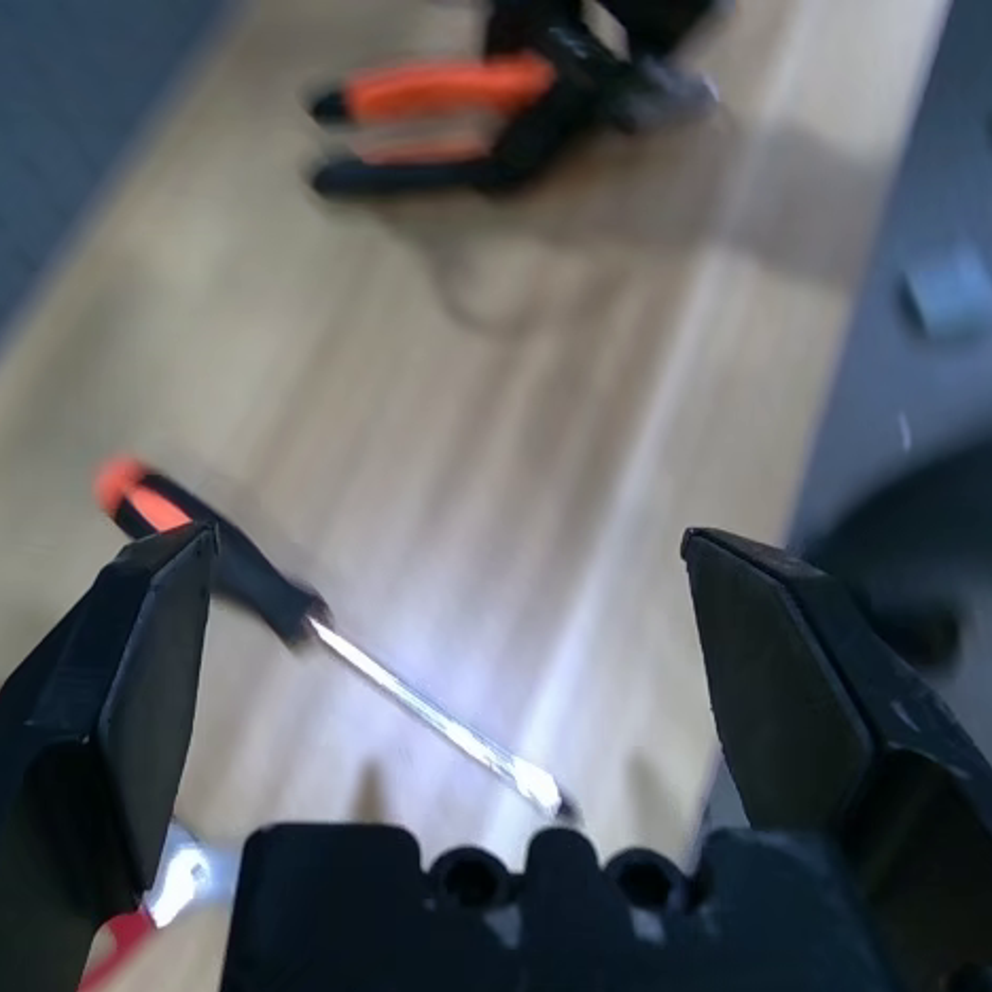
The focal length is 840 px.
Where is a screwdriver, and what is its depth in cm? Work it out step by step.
Position in the image: (138, 497)
Opposite edges: (100, 474), (569, 795)
Apparent size = √((569 − 100)² + (795 − 474)²) = 568 px
Actual size ≈ 17.7 cm
Depth = focal length × actual size ÷ apparent size = 840 × 17.7 ÷ 568 = 26.2 cm
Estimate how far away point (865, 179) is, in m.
0.31
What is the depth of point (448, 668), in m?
0.26
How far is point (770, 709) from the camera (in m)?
0.10
